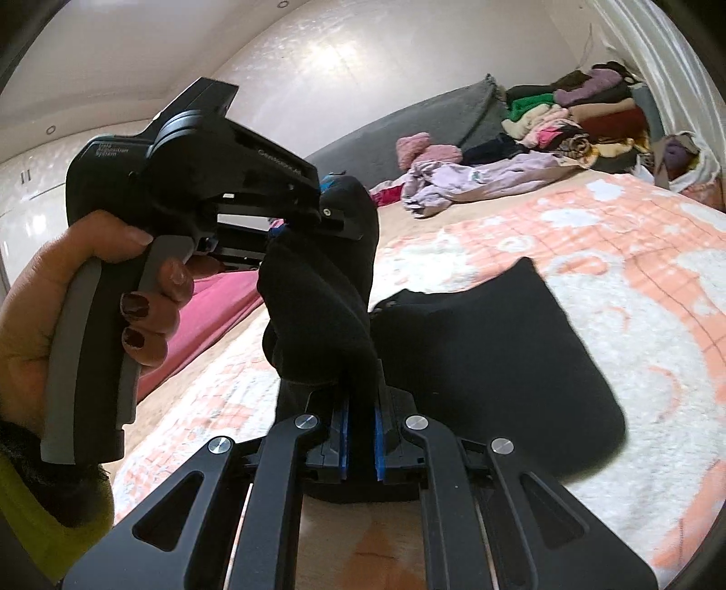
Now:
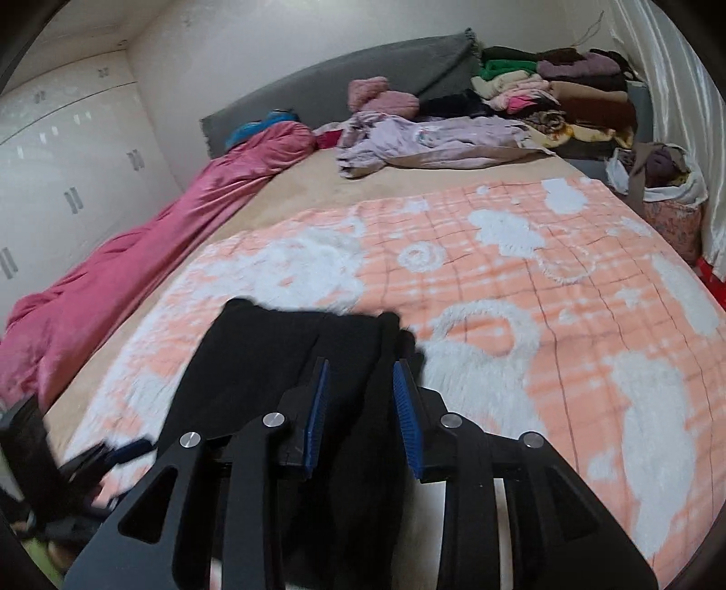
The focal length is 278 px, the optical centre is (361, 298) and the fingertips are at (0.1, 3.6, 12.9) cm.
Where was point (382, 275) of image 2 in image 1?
[489, 258]
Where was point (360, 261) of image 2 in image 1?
[466, 256]
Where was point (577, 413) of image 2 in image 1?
[667, 287]
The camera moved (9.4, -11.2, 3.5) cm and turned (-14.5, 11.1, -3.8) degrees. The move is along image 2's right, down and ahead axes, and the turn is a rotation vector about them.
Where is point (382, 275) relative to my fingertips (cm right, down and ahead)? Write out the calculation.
In image 1: (489, 258)
Lens distortion: small
Corrected for the turn = (489, 258) rotated by (14.5, -11.1, 3.8) degrees = (439, 194)
Shift in y = 194 - 275 = -81 px
Pixels from centre = 194 - 298 = -104 px
Depth = (focal length × move down - pixels from centre × move ahead) / shift = (278 × (-11.2) - (-104) × 3.5) / (-81) = (-3113.6 - (-364)) / (-81) = -2749.6 / (-81) = 33.9 cm
Right of the camera = (x - centre x) × depth / focal length = (382 - 361) × 33.9 / 278 = 2.6 cm
Down from the camera = (y - centre y) × depth / focal length = (275 - 298) × 33.9 / 278 = -2.8 cm
Offset = (right, down, depth) - fingertips = (2.6, -2.8, 33.9) - (0.1, 3.6, 12.9) = (2.5, -6.4, 21.0) cm
Between the fingers? no
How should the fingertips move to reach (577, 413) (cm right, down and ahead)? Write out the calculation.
In image 1: (667, 287)
Lens distortion: too large to triangulate
Depth ≈ 13.9 cm
Right of the camera ≈ 15.3 cm
Down from the camera ≈ 8.1 cm
Offset = (right, down, depth) - fingertips = (15.3, 8.1, 13.9) - (0.1, 3.6, 12.9) = (15.2, 4.5, 1.0) cm
Between the fingers? no
